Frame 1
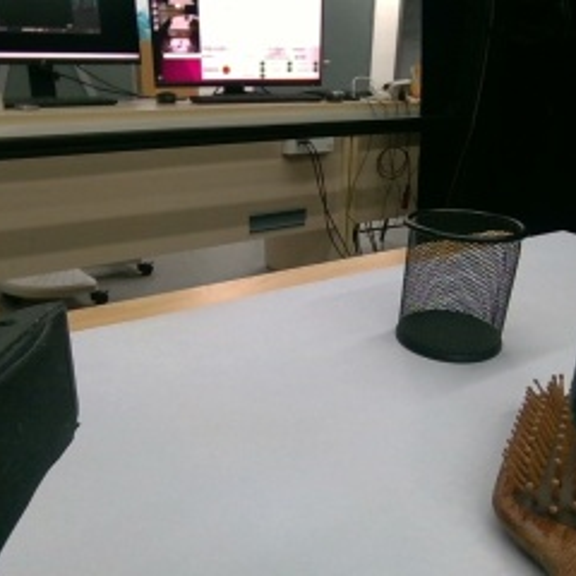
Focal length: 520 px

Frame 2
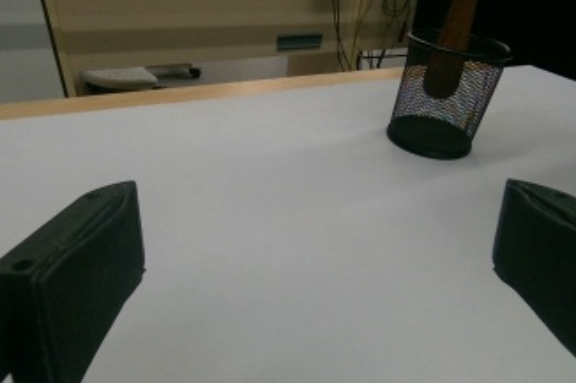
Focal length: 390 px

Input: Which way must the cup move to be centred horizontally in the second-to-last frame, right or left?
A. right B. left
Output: B
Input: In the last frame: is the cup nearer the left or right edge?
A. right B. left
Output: A
